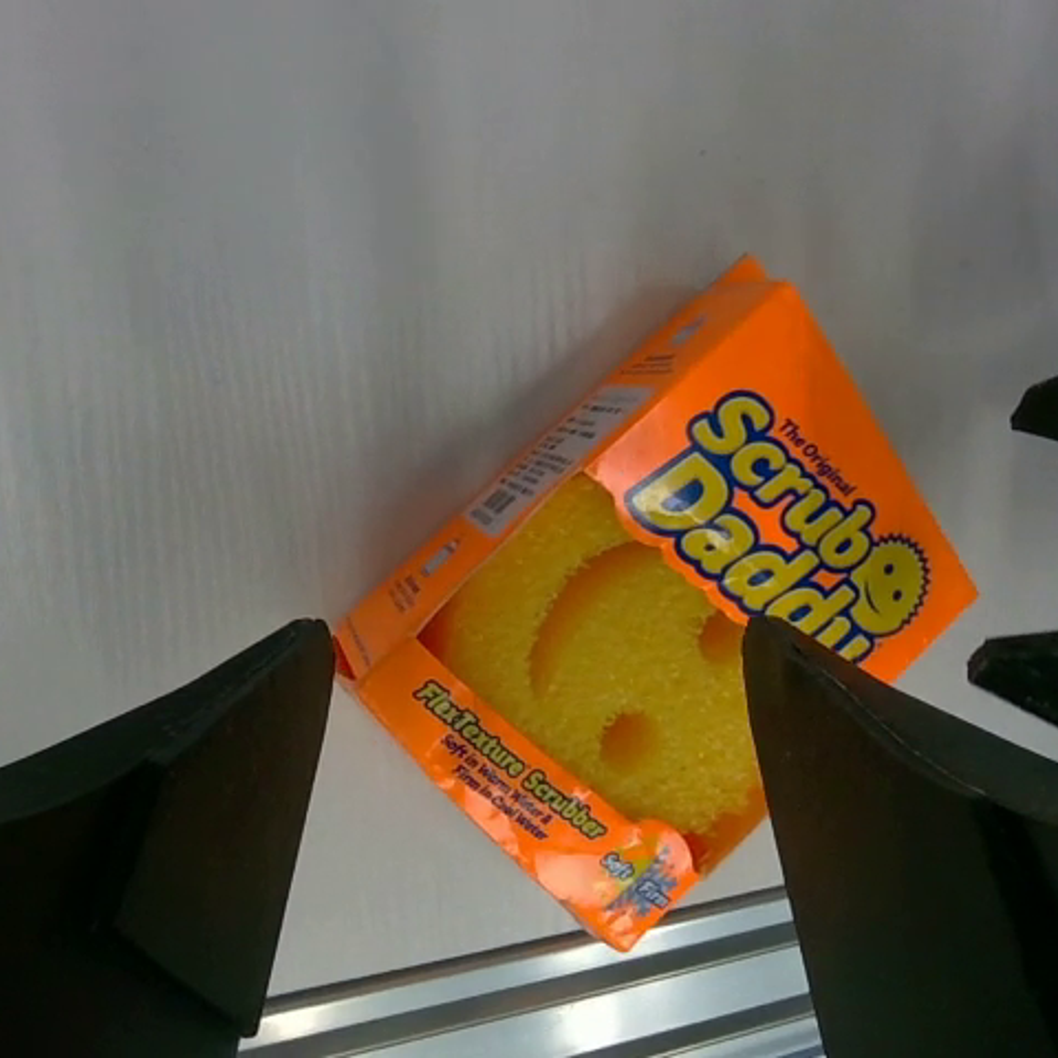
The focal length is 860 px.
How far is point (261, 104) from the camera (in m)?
0.189
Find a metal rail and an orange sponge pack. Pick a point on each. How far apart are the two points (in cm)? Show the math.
Metal rail: at (541, 992), depth ≈ 25.7 cm
Orange sponge pack: at (662, 640), depth ≈ 20.2 cm
Difference in the image plane ≈ 11.6 cm
Depth difference = 25.7 - 20.2 = 5.5 cm
Total distance = sqrt(difference in the image plane^2 + depth difference^2) = sqrt(11.6^2 + 5.5^2) = 12.8 cm
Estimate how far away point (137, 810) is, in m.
0.082
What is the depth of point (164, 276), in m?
0.189
